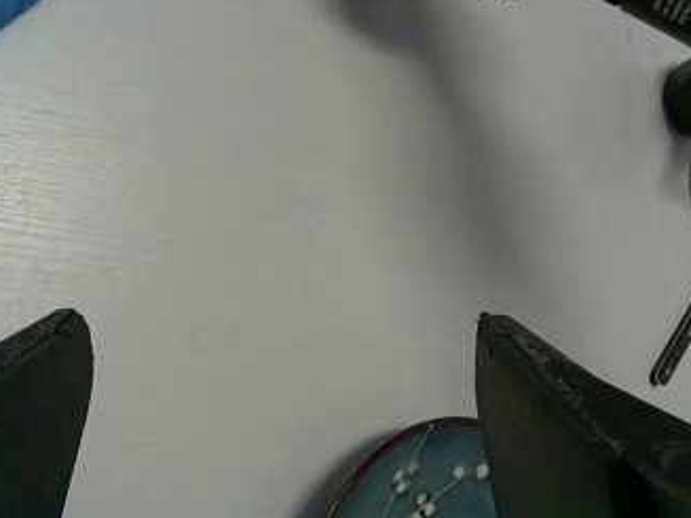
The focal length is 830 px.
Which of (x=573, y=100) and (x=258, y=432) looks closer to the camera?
(x=258, y=432)

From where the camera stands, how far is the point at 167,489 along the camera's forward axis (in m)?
0.359

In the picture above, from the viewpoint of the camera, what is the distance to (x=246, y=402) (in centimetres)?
38.8

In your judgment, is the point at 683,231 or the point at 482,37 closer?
the point at 482,37

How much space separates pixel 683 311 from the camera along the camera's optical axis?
0.657 m

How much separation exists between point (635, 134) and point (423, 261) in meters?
0.257

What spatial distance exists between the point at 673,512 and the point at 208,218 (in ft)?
1.084

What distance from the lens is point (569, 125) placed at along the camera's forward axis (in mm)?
581

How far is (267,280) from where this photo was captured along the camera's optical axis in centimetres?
40.3

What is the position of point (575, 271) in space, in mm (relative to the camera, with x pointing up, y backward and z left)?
(-8, -567, -155)

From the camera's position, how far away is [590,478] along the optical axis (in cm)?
8.8

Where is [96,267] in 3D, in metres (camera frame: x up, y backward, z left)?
(-0.004, -0.346, 0.105)

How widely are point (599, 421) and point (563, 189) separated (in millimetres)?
493

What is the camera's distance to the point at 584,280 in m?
0.574

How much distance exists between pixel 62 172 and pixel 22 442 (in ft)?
0.803

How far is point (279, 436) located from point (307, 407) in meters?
0.021

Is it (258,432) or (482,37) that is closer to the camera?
(258,432)

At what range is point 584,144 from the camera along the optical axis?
1.936ft

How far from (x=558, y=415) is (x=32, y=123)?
0.952ft

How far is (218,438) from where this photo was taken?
0.377 m

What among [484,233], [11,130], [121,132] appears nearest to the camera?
[11,130]

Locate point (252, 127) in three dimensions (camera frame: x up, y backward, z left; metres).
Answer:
(0.064, -0.405, 0.046)

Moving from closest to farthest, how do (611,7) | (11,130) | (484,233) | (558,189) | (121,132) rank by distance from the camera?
(11,130), (121,132), (484,233), (558,189), (611,7)
